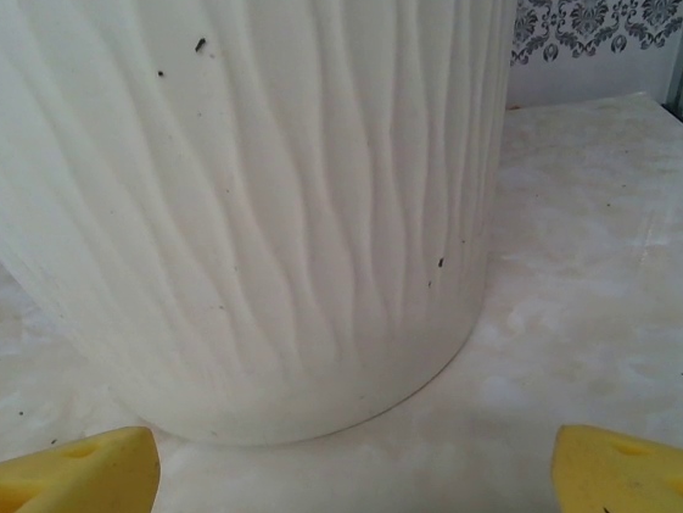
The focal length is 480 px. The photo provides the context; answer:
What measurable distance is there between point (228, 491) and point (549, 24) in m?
0.437

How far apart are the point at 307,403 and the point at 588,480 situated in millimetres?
121

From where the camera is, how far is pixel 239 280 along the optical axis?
14.3 cm

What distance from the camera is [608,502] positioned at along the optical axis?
74 mm

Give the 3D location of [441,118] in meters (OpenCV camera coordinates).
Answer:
(0.029, -0.040, 0.139)

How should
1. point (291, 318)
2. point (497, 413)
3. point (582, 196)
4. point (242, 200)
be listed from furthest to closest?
1. point (582, 196)
2. point (497, 413)
3. point (291, 318)
4. point (242, 200)

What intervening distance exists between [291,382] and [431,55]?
11.8 cm

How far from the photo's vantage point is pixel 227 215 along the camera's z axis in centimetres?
12.9

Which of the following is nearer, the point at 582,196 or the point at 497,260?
the point at 497,260

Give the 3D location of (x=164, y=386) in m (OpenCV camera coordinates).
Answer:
(-0.066, 0.048, 0.177)

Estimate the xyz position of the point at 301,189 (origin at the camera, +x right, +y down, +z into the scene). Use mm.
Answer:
(-11, -18, 129)

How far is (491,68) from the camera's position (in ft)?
0.498

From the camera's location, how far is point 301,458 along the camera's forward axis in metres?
0.194

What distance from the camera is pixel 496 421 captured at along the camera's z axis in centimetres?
19.3

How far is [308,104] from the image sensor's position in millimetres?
117

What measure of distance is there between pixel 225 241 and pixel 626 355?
18.2 cm

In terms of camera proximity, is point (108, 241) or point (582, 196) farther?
point (582, 196)

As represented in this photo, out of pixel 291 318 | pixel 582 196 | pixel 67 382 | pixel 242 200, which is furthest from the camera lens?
pixel 582 196

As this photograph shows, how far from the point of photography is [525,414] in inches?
7.60

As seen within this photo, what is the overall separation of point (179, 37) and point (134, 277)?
71mm

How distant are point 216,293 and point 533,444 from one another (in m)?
0.134

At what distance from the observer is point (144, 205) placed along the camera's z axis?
12.4cm
